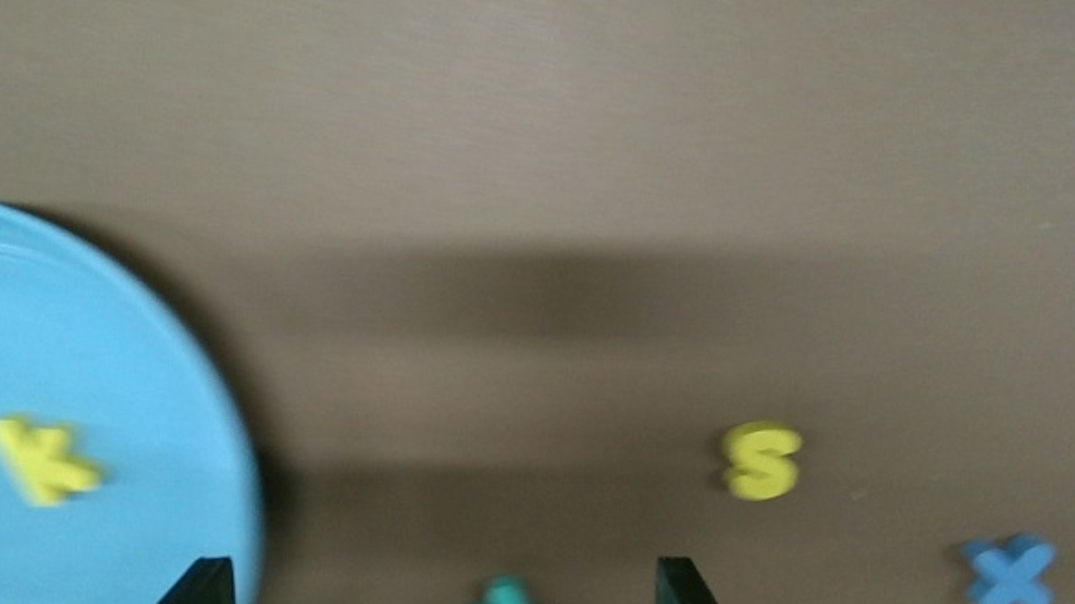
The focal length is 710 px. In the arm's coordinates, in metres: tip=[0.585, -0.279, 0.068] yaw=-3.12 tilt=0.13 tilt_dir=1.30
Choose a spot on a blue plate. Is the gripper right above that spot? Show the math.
Blue plate: pixel (22, 324)
Spot straight below the gripper: (470, 439)
Gap right in the image ≈ -0.145 m
Gap up in the image ≈ 0.043 m
Image right, in the arm's axes = (cos(yaw), sin(yaw)) = (cos(-3.12), sin(-3.12)) = (-1.000, -0.022)
Image up, in the arm's axes = (-sin(yaw), cos(yaw)) = (0.022, -1.000)
Move = gap right × image right + gap up × image up = -0.145 × (-1.000, -0.022) + 0.043 × (0.022, -1.000) = (0.146, -0.040) m
Goal = tip + move = (0.585, -0.279) + (0.146, -0.040) = (0.731, -0.319) m
Length of the move = √(0.146² + (-0.040)²) = 0.151 m
Lined up (within 0.02 m)? 0.151 ≥ 0.02, so no
